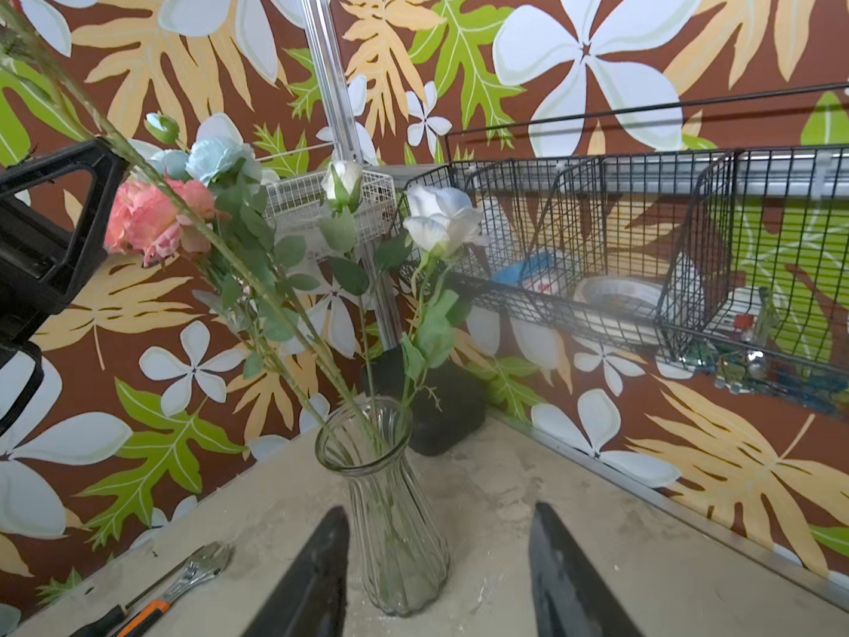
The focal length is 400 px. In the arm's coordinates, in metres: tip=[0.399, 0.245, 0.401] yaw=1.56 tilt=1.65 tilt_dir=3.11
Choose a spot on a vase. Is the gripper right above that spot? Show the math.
Vase: pixel (360, 446)
Going straight down, the gripper lands: below the image
Error right in the image ≈ -0.110 m
Error up in the image ≈ 0.258 m
Image right, in the arm's axes = (cos(yaw), sin(yaw)) = (cos(1.56), sin(1.56)) = (0.011, 1.000)
Image up, in the arm's axes = (-sin(yaw), cos(yaw)) = (-1.000, 0.011)
Move = error right × image right + error up × image up = -0.110 × (0.011, 1.000) + 0.258 × (-1.000, 0.011) = (-0.259, -0.107) m
New position = tip + move = (0.399, 0.245) + (-0.259, -0.107) = (0.140, 0.138) m
Length of the move = √((-0.259)² + (-0.107)²) = 0.280 m
Lined up (within 0.02 m)? 0.280 ≥ 0.02, so no
